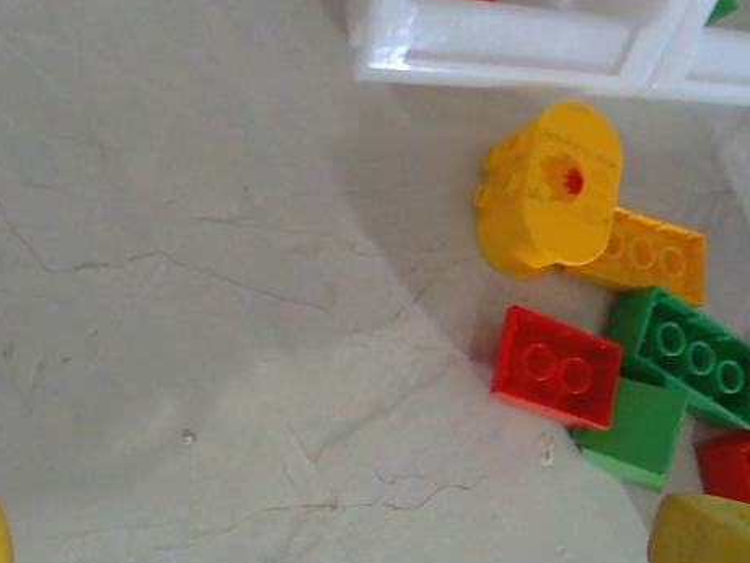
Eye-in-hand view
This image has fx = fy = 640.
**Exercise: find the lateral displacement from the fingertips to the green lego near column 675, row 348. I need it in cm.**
It comes to 13.7 cm right.

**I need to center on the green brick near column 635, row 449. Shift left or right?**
right

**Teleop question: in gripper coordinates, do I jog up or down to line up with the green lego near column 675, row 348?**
The gripper should go down.

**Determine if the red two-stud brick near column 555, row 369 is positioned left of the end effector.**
No.

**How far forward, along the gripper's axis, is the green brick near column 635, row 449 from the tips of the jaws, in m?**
0.113 m along the approach axis.

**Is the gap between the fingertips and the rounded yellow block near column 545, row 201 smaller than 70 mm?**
No.

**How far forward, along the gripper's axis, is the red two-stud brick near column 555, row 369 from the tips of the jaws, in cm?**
Something like 12.4 cm.

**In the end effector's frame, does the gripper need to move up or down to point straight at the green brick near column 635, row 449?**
It's down in the gripper's frame.

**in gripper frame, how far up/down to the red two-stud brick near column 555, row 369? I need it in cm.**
Move the gripper 5.3 cm down.

